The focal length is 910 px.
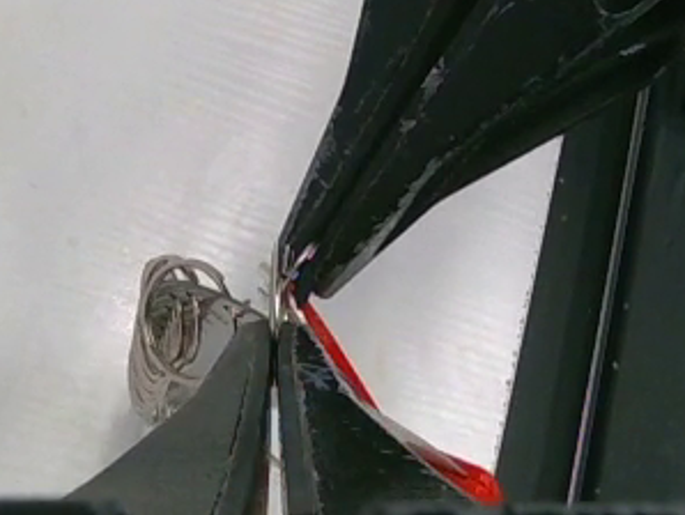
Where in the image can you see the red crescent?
(398, 426)

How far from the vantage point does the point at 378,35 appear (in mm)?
134

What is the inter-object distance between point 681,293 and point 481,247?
0.281 feet

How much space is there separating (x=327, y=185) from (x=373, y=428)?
5.9cm

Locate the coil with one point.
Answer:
(175, 334)

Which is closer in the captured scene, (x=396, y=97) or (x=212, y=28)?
(x=396, y=97)

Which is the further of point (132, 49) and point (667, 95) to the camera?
point (667, 95)

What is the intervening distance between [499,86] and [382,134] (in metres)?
0.021

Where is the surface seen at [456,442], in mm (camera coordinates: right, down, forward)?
(41, 68, 337)

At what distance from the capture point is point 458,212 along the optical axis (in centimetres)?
36.5

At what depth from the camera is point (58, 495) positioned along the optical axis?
299mm

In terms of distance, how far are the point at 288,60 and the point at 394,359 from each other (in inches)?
5.06

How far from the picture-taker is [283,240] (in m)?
0.160

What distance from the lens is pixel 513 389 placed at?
350 millimetres

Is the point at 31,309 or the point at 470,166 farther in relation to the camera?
the point at 31,309

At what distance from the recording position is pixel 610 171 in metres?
0.391

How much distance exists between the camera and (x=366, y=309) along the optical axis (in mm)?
344

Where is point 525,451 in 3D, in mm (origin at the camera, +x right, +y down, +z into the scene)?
(68, 72, 343)

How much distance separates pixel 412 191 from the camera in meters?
0.151
